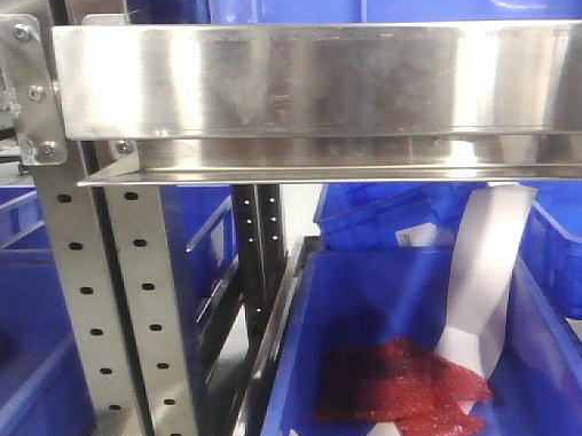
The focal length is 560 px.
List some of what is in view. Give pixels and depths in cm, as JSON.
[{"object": "blue bin", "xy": [39, 359], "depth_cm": 99.3}, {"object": "steel perforated upright post", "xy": [149, 270], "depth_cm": 55.3}, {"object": "blue bin with red bags", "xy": [324, 301], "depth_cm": 98.3}, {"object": "blue bin", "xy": [565, 221], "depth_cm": 142.9}, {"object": "blue bin", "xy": [362, 214], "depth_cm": 100.1}, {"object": "blue bin behind post", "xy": [205, 250], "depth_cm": 111.1}]
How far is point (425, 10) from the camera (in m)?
0.349
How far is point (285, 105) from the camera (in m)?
0.350
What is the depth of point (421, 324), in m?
0.990
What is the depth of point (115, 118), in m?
0.352
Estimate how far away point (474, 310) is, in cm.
94.4
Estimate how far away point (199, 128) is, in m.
0.352
